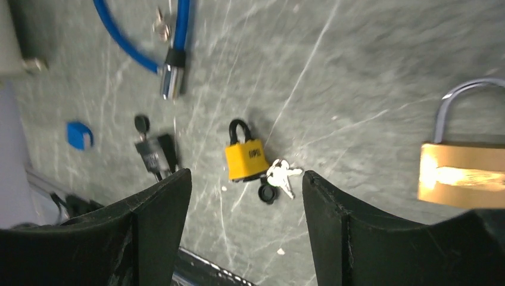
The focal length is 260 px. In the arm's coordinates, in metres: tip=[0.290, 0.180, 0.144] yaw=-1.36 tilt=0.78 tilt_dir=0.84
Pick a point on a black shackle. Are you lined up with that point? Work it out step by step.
Black shackle: pixel (237, 121)
Where the gripper would land if lowered vertically: (319, 130)
Gap right in the image ≈ -0.085 m
Gap up in the image ≈ 0.004 m
Image right, in the arm's axes = (cos(yaw), sin(yaw)) = (cos(-1.36), sin(-1.36)) = (0.209, -0.978)
Image up, in the arm's axes = (-sin(yaw), cos(yaw)) = (0.978, 0.209)
Move = gap right × image right + gap up × image up = -0.085 × (0.209, -0.978) + 0.004 × (0.978, 0.209) = (-0.014, 0.084) m
New position = tip + move = (0.290, 0.180) + (-0.014, 0.084) = (0.276, 0.264) m
Length of the move = √((-0.014)² + 0.084²) = 0.085 m
Lined up (within 0.02 m)? 0.085 ≥ 0.02, so no
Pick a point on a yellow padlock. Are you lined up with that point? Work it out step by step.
Yellow padlock: pixel (248, 165)
Where the gripper would land if lowered vertically: (319, 130)
Gap right in the image ≈ -0.058 m
Gap up in the image ≈ -0.035 m
Image right, in the arm's axes = (cos(yaw), sin(yaw)) = (cos(-1.36), sin(-1.36)) = (0.209, -0.978)
Image up, in the arm's axes = (-sin(yaw), cos(yaw)) = (0.978, 0.209)
Move = gap right × image right + gap up × image up = -0.058 × (0.209, -0.978) + (-0.035) × (0.978, 0.209) = (-0.046, 0.049) m
New position = tip + move = (0.290, 0.180) + (-0.046, 0.049) = (0.244, 0.229) m
Length of the move = √((-0.046)² + 0.049²) = 0.067 m
Lined up (within 0.02 m)? 0.067 ≥ 0.02, so no
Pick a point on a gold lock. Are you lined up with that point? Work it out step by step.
Gold lock: pixel (461, 169)
Where the gripper would land if lowered vertically: (319, 130)
Gap right in the image ≈ 0.117 m
Gap up in the image ≈ -0.016 m
Image right, in the arm's axes = (cos(yaw), sin(yaw)) = (cos(-1.36), sin(-1.36)) = (0.209, -0.978)
Image up, in the arm's axes = (-sin(yaw), cos(yaw)) = (0.978, 0.209)
Move = gap right × image right + gap up × image up = 0.117 × (0.209, -0.978) + (-0.016) × (0.978, 0.209) = (0.009, -0.118) m
New position = tip + move = (0.290, 0.180) + (0.009, -0.118) = (0.299, 0.062) m
Length of the move = √(0.009² + (-0.118)²) = 0.118 m
Lined up (within 0.02 m)? 0.118 ≥ 0.02, so no
